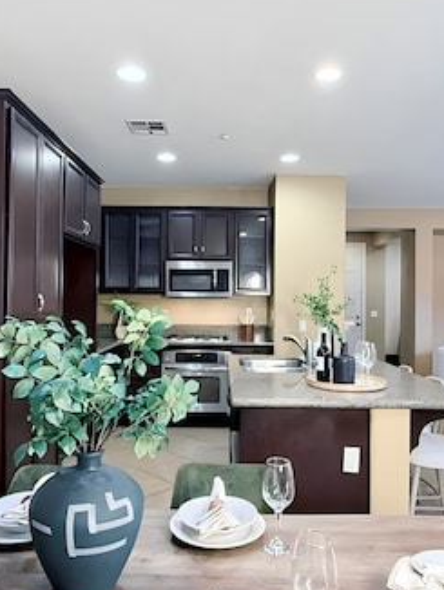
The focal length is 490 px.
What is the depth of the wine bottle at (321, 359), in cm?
288.7
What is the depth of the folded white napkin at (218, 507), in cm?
129.2
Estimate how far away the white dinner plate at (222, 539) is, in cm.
130.8
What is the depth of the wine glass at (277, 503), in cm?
119.5
